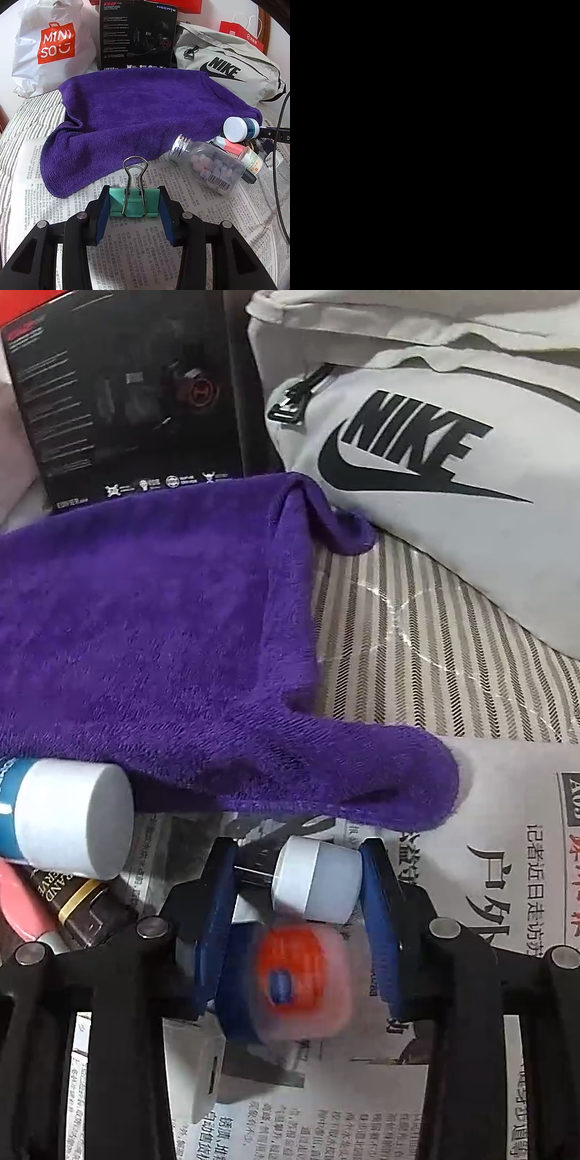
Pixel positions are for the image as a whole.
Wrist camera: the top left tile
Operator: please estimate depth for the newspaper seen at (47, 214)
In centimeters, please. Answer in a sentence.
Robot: The estimated depth of the newspaper seen at (47, 214) from the camera is 9.1 cm.
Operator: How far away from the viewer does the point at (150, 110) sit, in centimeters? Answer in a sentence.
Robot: The distance from the camera to the point at (150, 110) comes out to 20.9 cm.
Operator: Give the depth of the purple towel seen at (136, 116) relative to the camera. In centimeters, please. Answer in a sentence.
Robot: The camera sees the purple towel seen at (136, 116) at a depth of 19.5 cm.
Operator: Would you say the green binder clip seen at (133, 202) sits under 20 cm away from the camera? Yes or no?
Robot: yes
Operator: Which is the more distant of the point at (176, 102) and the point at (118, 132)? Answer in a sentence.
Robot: Of the point at (176, 102) and the point at (118, 132), the camera is farther from the point at (176, 102).
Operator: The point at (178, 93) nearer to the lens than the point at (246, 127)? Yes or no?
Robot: no
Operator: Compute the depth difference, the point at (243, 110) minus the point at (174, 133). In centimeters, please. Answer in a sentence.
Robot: The distance from the camera to the point at (243, 110) exceeds that to the point at (174, 133) by 8.3 cm.
